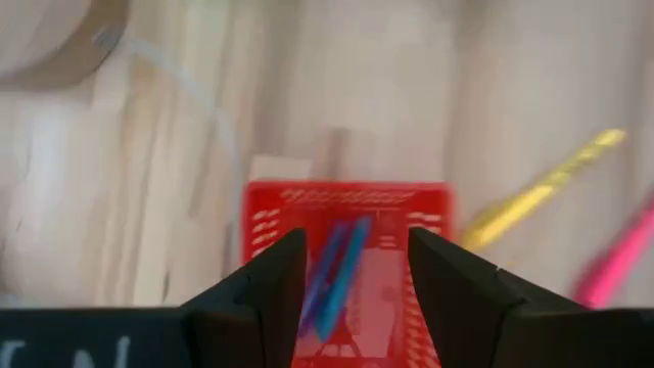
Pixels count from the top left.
distance from camera to the blue marker? Give it in mm. Reply in plain English.
Maybe 223 millimeters.

how do i move the hand so it points straight at the blue marker, left/right and up/down
Give it in mm. Reply in plain English.
Correction is 2 millimeters left and 72 millimeters down.

